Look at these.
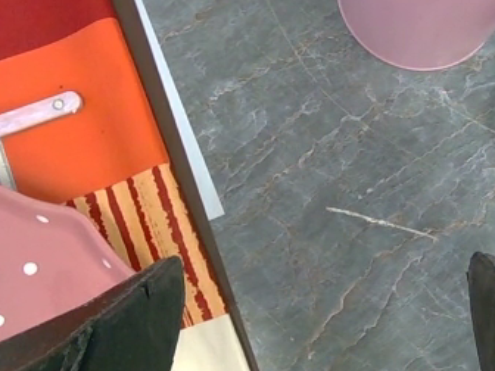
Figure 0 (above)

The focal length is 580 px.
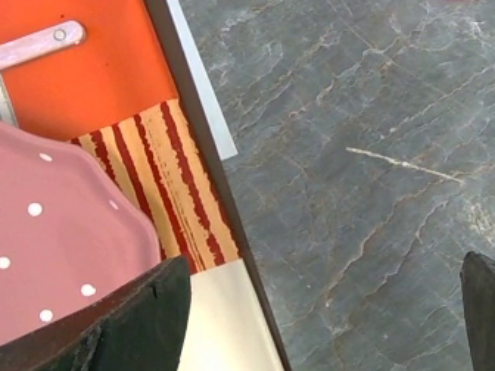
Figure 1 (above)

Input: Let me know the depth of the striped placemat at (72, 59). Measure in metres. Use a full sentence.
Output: In camera coordinates, the striped placemat at (72, 59) has a depth of 0.330 m.
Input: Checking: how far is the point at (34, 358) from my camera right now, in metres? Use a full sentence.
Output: Relative to the camera, the point at (34, 358) sits at a depth of 0.087 m.
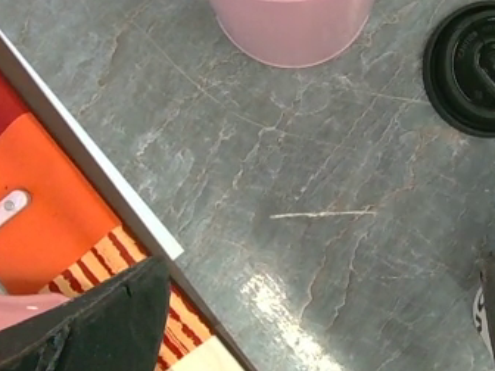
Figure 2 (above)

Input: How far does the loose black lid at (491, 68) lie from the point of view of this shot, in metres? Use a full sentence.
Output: In camera coordinates, the loose black lid at (491, 68) has a depth of 0.350 m.
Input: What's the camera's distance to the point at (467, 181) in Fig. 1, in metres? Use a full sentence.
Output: Along the camera's viewing axis, the point at (467, 181) in Fig. 1 is 0.314 m out.
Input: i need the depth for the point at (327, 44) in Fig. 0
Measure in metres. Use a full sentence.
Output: From the look of it, the point at (327, 44) in Fig. 0 is 0.356 m from the camera.
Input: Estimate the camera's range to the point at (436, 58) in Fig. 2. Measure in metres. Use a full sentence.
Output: The depth of the point at (436, 58) in Fig. 2 is 0.361 m.
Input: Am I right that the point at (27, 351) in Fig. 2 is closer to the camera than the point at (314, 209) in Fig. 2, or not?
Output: Yes.
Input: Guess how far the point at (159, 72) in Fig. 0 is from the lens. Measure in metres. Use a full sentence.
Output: From the look of it, the point at (159, 72) in Fig. 0 is 0.358 m from the camera.
